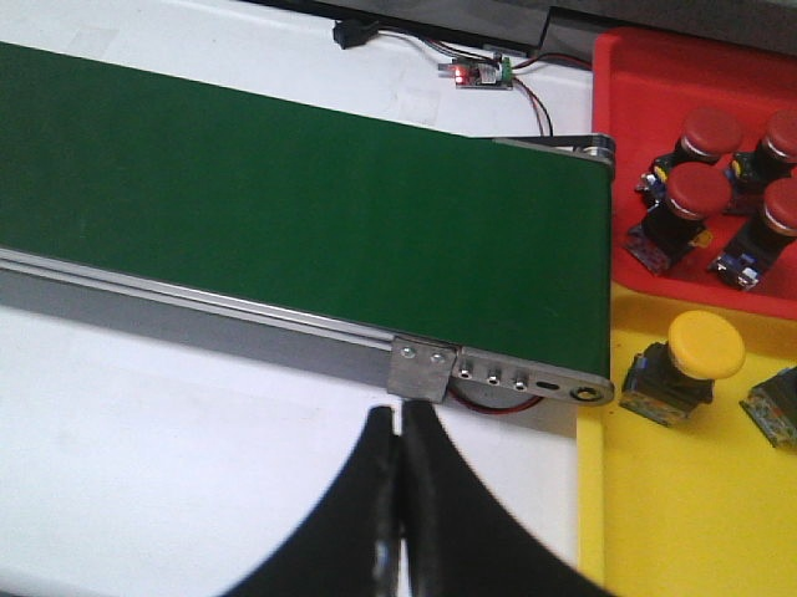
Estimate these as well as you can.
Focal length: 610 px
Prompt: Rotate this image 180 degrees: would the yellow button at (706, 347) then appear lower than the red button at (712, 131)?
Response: No.

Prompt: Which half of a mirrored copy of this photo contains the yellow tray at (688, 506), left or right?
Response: Left.

